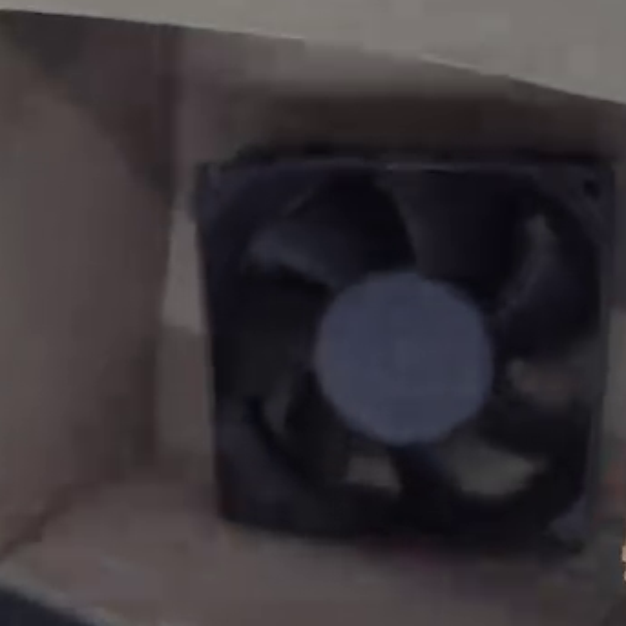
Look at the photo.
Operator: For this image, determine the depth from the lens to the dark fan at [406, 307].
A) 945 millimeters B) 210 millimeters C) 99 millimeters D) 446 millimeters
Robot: B)
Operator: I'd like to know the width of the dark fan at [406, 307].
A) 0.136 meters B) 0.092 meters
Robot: B)
